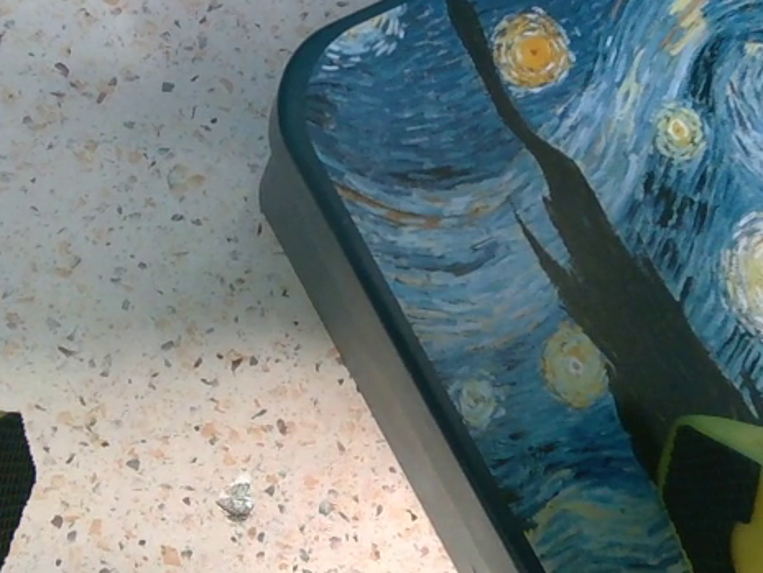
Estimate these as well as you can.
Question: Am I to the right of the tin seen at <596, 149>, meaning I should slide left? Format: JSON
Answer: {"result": false}

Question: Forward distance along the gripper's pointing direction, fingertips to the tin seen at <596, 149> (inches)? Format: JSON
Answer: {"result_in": 1.0}

